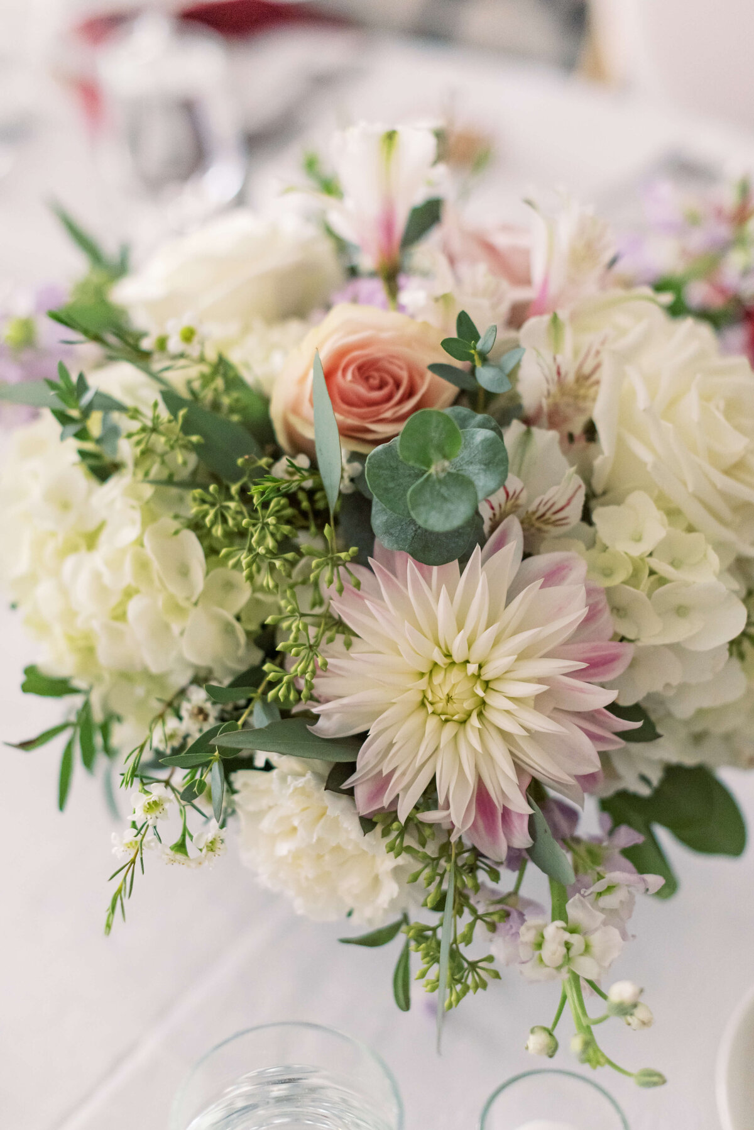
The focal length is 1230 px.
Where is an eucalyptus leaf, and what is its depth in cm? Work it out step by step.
Pixel: (446, 952)
Endpoints: (437, 1050), (453, 860)
Apparent span = √((453 − 437)² + (1050 − 860)²) = 191 px
Real span ≈ 6.1 cm
Distance from the camera = focal length × real span ÷ apparent span = 1230 × 6.1 ÷ 191 = 39.3 cm
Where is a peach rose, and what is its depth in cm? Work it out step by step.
Pixel: (360, 378)
Endpoints: (272, 416), (439, 344)
Apparent span = √((439 − 272)² + (416 − 344)²) = 182 px
Real span ≈ 6.5 cm
Distance from the camera = focal length × real span ÷ apparent span = 1230 × 6.5 ÷ 182 = 43.9 cm
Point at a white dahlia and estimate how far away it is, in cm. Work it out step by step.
Pixel: (474, 683)
Endpoints: (352, 778), (606, 605)
Apparent span = √((606 − 352)² + (778 − 605)²) = 307 px
Real span ≈ 9.9 cm
Distance from the camera = focal length × real span ÷ apparent span = 1230 × 9.9 ÷ 307 = 39.7 cm
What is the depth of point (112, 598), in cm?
46.3
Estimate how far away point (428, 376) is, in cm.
43.5
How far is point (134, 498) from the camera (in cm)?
46.2
